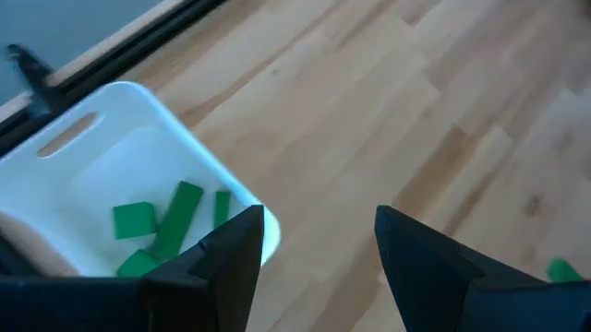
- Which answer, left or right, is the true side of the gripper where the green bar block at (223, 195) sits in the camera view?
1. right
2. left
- 2.
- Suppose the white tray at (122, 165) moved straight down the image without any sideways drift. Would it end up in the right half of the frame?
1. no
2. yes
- 1.
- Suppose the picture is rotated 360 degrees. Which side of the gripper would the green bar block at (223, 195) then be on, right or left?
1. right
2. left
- 2.
